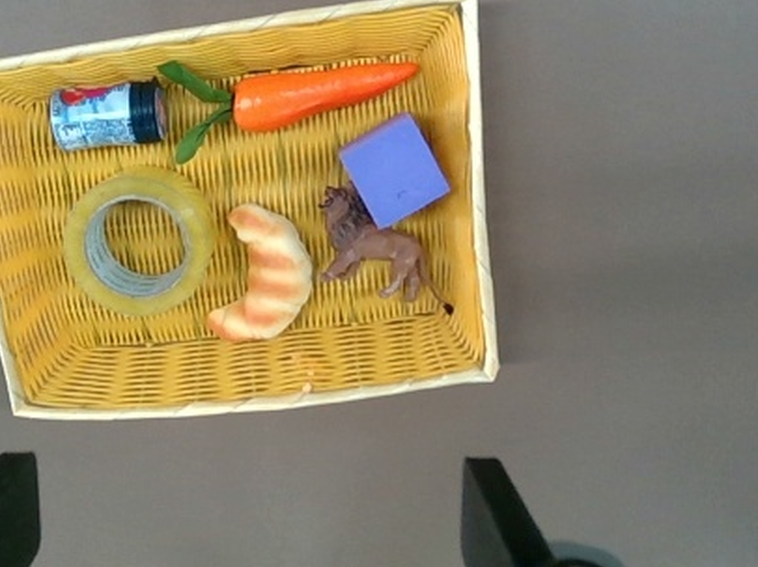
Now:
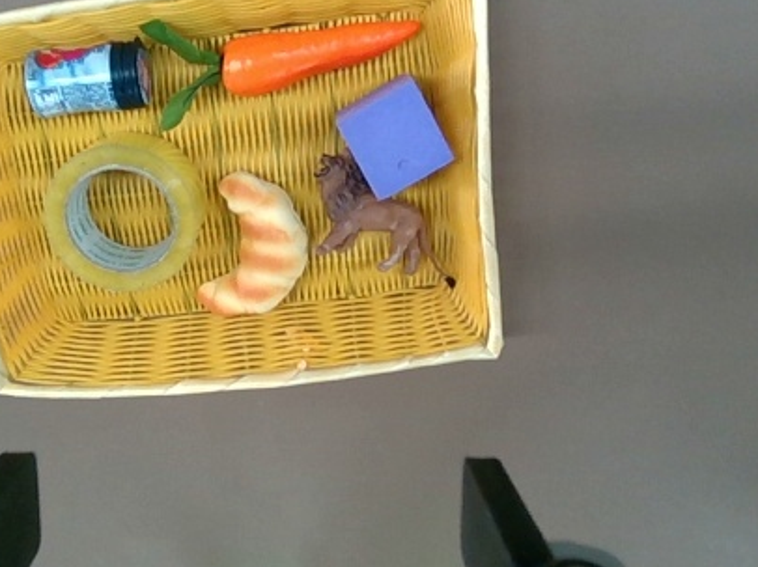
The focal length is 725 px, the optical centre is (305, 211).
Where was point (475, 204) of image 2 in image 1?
[470, 233]
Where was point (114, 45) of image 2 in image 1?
[134, 84]
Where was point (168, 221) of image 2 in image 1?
[180, 249]
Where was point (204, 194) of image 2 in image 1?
[214, 225]
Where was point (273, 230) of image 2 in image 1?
[280, 258]
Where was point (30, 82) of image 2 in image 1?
[55, 118]
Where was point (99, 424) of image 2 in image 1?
[110, 448]
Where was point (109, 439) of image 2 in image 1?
[118, 463]
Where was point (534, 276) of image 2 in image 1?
[529, 305]
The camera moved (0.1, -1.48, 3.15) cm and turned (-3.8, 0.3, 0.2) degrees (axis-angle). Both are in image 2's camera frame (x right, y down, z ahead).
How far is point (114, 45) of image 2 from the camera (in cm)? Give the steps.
In image 1: (134, 84)
Lens distortion: small
With the camera's turn undone = (134, 84) rotated by (3.8, -0.3, -0.2) degrees = (127, 34)
Disparity in x = 127 - 114 = 13 px
Pixels from centre = 127 - 305 = -178 px
Depth = (focal length * move right - pixels from centre * move ahead) / disparity = (725 * 0.1 - (-178) * 3.15) / 13 = (72.5 - (-560.7)) / 13 = 633.2 / 13 = 48.7 cm
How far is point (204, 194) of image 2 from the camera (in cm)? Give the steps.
In image 1: (214, 225)
Lens distortion: small
With the camera's turn undone = (214, 225) rotated by (3.8, -0.3, -0.2) degrees = (210, 177)
Disparity in y = 177 - 194 = -17 px
Pixels from centre = 177 - 211 = -34 px
Depth = (focal length * move down - pixels from centre * move ahead) / disparity = (725 * (-1.48) - (-34) * 3.15) / (-17) = (-1073 - (-107.1)) / (-17) = -965.9 / (-17) = 56.8 cm
